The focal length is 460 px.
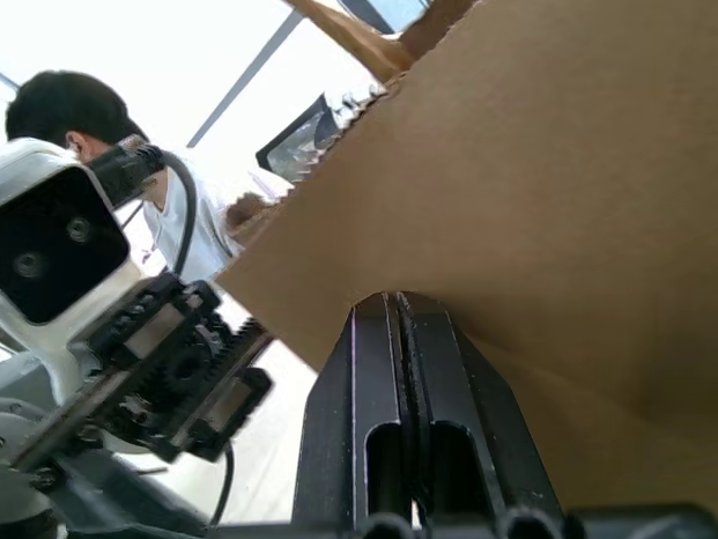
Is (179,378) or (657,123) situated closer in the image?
(657,123)

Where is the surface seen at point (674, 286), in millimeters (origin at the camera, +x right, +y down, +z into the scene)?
(54, 3, 78)

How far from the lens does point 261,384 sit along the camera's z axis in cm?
15.9

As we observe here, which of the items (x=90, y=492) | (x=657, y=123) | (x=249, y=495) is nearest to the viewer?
(x=657, y=123)

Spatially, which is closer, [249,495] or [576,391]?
[576,391]

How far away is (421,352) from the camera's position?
74 mm

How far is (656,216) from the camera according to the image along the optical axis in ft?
0.247

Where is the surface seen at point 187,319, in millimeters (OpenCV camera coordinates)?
(-55, 16, 147)

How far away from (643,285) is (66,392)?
0.163 metres

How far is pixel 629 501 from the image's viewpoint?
0.091 metres

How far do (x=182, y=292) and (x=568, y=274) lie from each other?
11.5 cm

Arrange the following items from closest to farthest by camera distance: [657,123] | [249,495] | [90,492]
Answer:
[657,123]
[90,492]
[249,495]

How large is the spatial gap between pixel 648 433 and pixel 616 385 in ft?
0.036

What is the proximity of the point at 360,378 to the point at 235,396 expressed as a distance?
0.097m

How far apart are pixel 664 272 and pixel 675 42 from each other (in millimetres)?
36

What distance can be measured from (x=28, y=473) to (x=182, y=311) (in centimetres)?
5.8

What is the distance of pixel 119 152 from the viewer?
0.159 meters

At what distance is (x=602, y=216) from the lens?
0.078 metres

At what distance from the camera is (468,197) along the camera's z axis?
8.7 cm

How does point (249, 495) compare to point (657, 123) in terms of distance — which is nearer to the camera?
point (657, 123)

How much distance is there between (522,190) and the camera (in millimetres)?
83

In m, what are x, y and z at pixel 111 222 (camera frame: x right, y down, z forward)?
(-0.080, -0.015, 0.145)

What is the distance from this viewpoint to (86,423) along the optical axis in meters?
0.131
